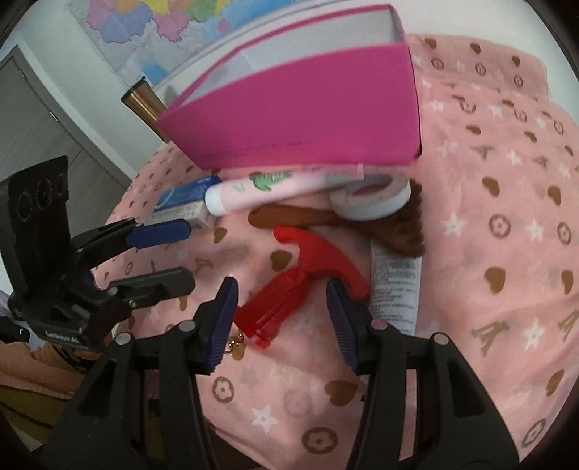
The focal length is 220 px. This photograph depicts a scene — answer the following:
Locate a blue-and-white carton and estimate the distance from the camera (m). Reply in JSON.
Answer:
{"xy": [184, 199], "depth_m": 0.236}

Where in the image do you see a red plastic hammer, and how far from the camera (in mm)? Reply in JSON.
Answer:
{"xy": [297, 282], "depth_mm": 132}

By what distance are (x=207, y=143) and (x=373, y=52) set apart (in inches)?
8.15

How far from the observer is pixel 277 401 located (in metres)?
0.108

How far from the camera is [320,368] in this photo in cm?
11.1

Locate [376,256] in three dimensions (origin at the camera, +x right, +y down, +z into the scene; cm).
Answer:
(6.0, 1.9, 12.8)

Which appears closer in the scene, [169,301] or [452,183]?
[452,183]

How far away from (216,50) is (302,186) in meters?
0.441

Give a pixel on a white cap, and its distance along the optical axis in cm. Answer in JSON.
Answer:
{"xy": [215, 200], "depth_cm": 20.4}

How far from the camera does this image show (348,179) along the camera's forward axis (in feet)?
0.484

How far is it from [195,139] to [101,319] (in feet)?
0.733

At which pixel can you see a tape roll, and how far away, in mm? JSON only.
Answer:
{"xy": [372, 199], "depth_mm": 127}

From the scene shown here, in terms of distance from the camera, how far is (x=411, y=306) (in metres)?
0.098

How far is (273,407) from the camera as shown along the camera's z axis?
106 millimetres

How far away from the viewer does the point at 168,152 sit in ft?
1.476

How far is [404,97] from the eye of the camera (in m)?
0.108

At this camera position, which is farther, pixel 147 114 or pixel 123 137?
pixel 123 137

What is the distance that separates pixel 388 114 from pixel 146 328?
29.7 cm

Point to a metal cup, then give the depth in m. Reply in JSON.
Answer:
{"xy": [144, 105], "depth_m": 0.418}

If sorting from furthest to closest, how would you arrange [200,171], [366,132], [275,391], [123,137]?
[123,137] > [200,171] > [366,132] > [275,391]

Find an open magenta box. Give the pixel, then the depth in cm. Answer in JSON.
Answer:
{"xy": [308, 112], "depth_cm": 15.4}

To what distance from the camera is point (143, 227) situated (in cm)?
16.4

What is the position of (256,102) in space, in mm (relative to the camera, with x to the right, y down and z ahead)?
(-20, -102, 161)
